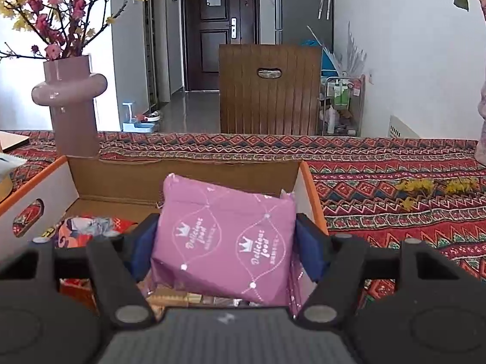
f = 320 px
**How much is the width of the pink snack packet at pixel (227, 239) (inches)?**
2.1

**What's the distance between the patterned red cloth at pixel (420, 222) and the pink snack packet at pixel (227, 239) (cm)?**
34.9

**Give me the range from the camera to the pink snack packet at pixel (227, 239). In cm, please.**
12.3

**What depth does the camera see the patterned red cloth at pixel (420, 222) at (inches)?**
14.0

